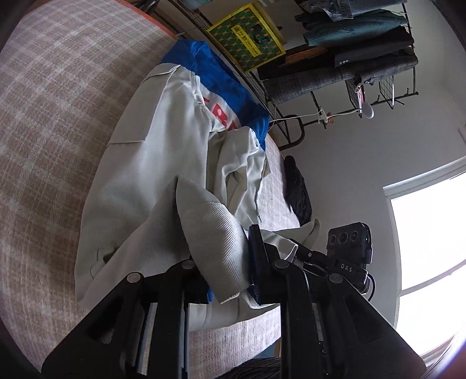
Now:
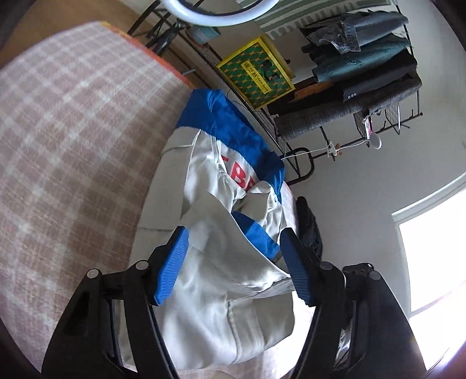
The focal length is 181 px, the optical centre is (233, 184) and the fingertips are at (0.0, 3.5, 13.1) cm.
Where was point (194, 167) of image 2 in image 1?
[170, 91]
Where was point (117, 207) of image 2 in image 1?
[89, 128]
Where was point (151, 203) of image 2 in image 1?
[122, 122]
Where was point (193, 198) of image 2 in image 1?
[167, 117]
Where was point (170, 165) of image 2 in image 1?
[146, 90]
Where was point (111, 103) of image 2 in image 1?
[96, 46]
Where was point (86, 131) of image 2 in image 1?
[70, 67]
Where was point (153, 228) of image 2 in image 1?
[121, 142]
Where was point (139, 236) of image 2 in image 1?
[106, 153]
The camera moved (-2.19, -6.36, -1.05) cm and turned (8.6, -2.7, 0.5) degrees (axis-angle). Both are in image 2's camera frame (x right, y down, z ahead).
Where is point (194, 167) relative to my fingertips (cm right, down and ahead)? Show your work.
Same point in image 1: (170, 91)
Lens distortion: too large to triangulate
Depth ≈ 21.6 cm
Right of the camera = (x − centre x) × depth ÷ focal length = (194 − 233) × 21.6 ÷ 181 = -4.7 cm
Down from the camera = (y − centre y) × depth ÷ focal length = (167 − 184) × 21.6 ÷ 181 = -2.0 cm
Offset = (right, down, depth) − fingertips = (-4.7, -2.0, 21.6) − (0.0, 3.5, 13.1) = (-4.7, -5.5, 8.5) cm
Between the fingers? no
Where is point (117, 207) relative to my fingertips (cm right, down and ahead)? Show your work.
Same point in image 1: (89, 128)
Lens distortion: too large to triangulate
Depth ≈ 17.0 cm
Right of the camera ≈ -13.0 cm
Down from the camera ≈ 2.6 cm
Offset = (right, down, depth) − fingertips = (-13.0, 2.6, 17.0) − (0.0, 3.5, 13.1) = (-13.0, -0.9, 3.9) cm
Between the fingers? no
